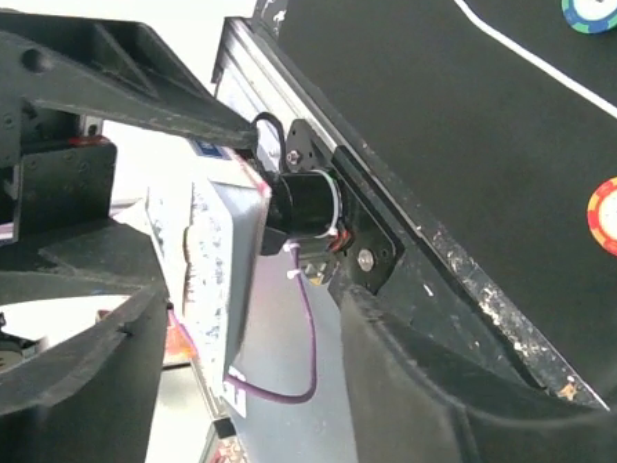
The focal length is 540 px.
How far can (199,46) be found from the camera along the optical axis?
694mm

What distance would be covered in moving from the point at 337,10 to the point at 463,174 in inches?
8.20

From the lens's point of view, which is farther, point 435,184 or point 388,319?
point 435,184

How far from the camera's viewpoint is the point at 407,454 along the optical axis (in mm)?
87

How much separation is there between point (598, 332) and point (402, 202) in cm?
17.6

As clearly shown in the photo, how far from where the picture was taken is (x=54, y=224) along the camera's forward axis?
0.24 meters

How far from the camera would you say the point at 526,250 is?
1.163ft

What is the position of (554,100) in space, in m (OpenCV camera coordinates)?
(0.143, -0.077, 0.328)

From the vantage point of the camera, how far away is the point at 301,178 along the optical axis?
1.623 feet

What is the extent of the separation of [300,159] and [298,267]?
0.12 metres

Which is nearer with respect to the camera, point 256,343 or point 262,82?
point 262,82

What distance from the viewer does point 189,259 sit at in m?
0.19

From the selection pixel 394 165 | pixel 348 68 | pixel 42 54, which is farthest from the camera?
pixel 348 68

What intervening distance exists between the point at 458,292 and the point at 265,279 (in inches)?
12.21

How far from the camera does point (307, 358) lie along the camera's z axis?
0.61 meters

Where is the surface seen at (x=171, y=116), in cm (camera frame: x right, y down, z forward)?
(-4.8, -4.0, 18.6)

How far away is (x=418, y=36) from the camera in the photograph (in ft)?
1.36
